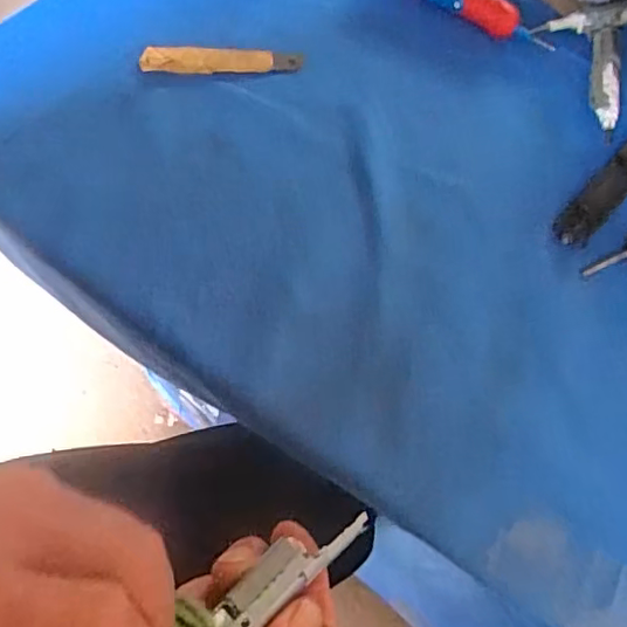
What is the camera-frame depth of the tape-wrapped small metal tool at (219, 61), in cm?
46.9
